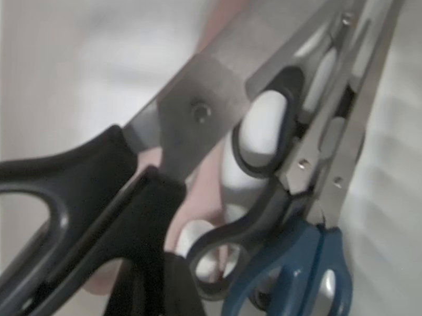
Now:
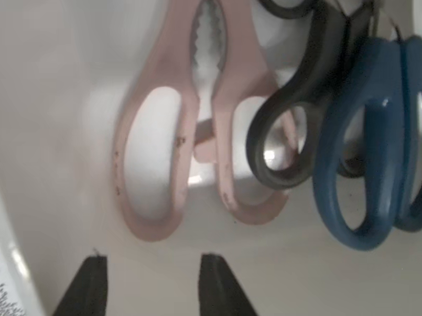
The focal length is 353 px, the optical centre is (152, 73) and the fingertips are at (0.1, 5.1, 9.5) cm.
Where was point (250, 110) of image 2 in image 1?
[198, 229]
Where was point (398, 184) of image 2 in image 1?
out of view
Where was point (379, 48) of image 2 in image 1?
[304, 230]
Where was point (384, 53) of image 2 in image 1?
[306, 235]
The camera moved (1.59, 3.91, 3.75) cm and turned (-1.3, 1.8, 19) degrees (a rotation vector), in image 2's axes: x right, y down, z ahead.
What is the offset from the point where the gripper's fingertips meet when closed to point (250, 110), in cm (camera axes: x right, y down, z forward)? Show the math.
In image 1: (198, 229)
Lens distortion: small, but non-square pixels can throw off triangulation
Estimated depth ~ 14.5 cm
Right of the camera = (x - centre x) * depth / focal length = (250 - 152) * 14.5 / 353 = 4.0 cm
Down from the camera = (y - centre y) * depth / focal length = (110 - 73) * 14.5 / 353 = 1.5 cm
Offset = (right, down, depth) - fingertips = (4.0, 1.5, 14.5) - (0.1, 5.1, 9.5) = (3.9, -3.6, 5.0) cm
If I closed now, would that point be between the fingertips? no
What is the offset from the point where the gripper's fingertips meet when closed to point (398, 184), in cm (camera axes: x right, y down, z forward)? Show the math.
In image 1: out of view, so can't triangulate
Estimated depth ~ 12.5 cm
Right of the camera ~ 8.8 cm
Down from the camera ~ 3.7 cm
Offset = (right, down, depth) - fingertips = (8.8, 3.7, 12.5) - (0.1, 5.1, 9.5) = (8.7, -1.4, 3.0) cm
If I closed now, would that point be between the fingertips? no
